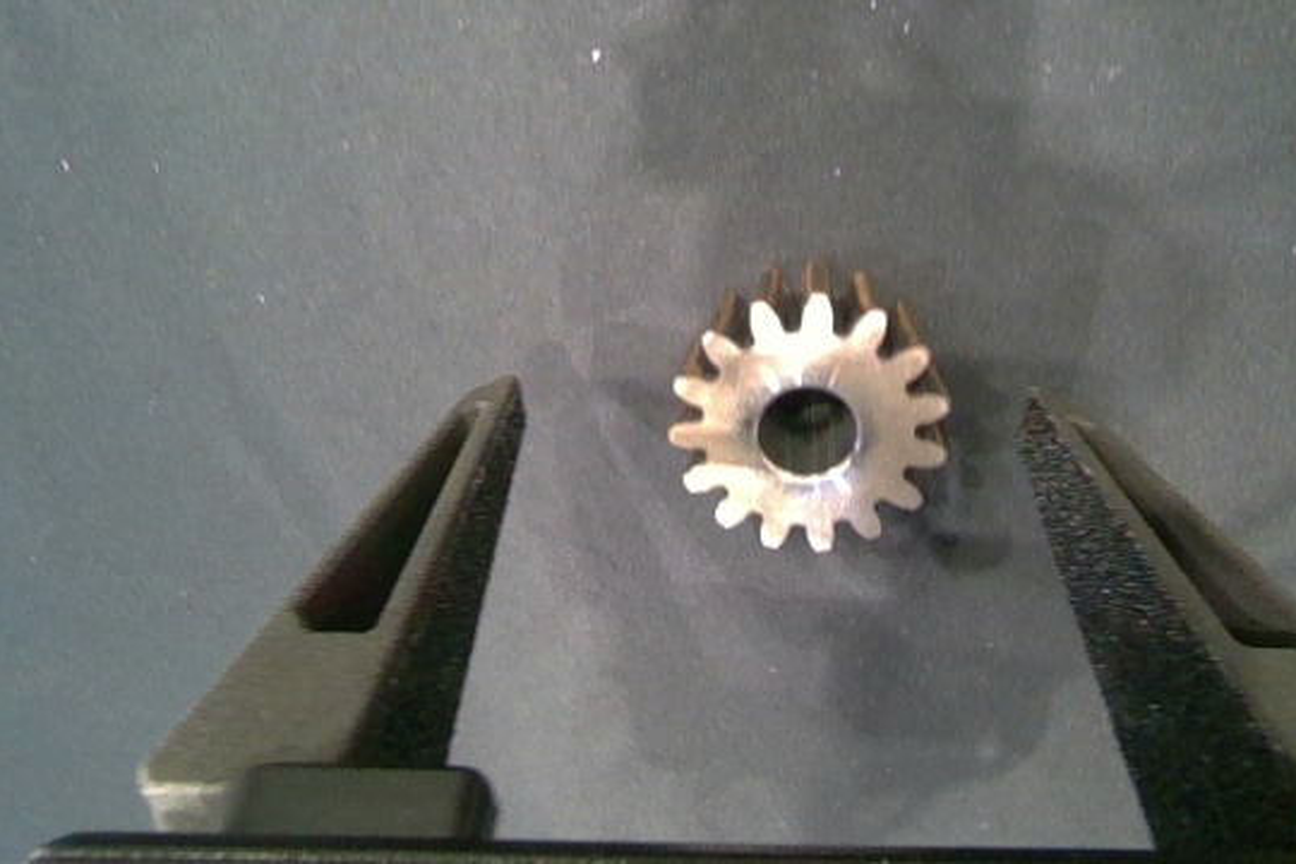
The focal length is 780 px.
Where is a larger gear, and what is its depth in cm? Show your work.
Pixel: (810, 387)
Edge pixels: (684, 477), (928, 348)
Span in the image = √((928 - 684)² + (477 - 348)²) = 276 px
Actual span ≈ 4.2 cm
Distance from the camera = focal length · actual span / span in the image = 780 · 4.2 / 276 = 11.9 cm
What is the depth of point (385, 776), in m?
0.062
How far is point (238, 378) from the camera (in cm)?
15.7
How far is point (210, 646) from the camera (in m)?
0.188
